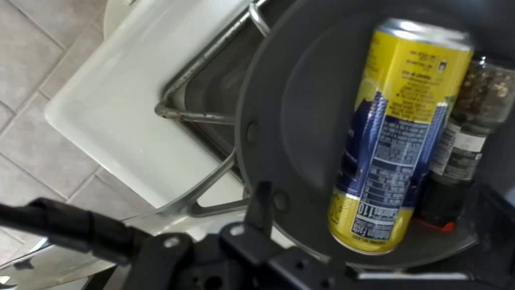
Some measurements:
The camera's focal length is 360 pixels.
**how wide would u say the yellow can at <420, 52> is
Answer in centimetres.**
roughly 5.3 centimetres

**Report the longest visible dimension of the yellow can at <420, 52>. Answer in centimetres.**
roughly 15.3 centimetres

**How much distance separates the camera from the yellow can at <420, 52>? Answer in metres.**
roughly 0.204 metres

